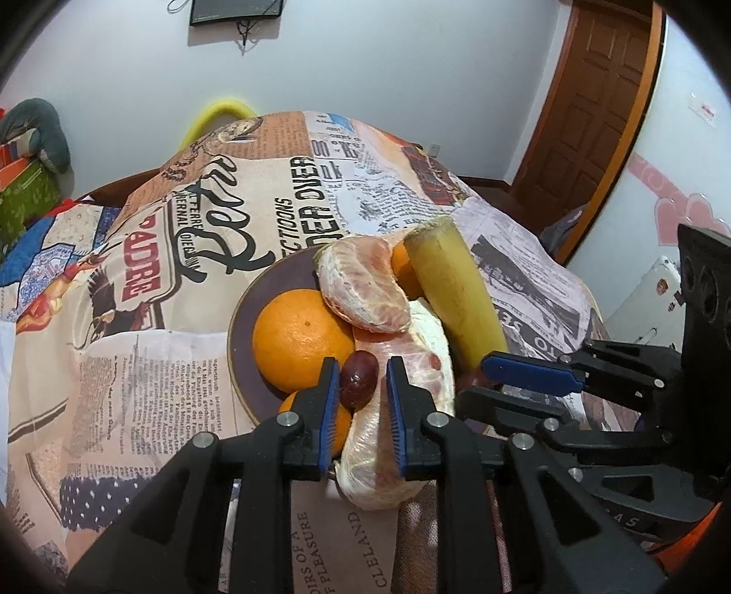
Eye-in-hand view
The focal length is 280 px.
1. Please report the distance between the lens and point (305, 359). I need it in cm. No need to be exact.
14 cm
2. What is the distance between the camera and point (258, 351)? I need it in cm. No need to be exact.
14 cm
3. Which sits closer to the camera, point (497, 440) or point (346, 76), in this frame?
Point (497, 440)
4. Find the distance between point (497, 440) and point (258, 351). I need it in cm. No need to be exact.
12 cm
5. How far is it from point (346, 76) over to point (492, 80)? I need it in cm. No need to be exact.
100 cm
6. Next, the distance between point (305, 359) and point (463, 503). I need it in cm. No need to be exact.
10 cm
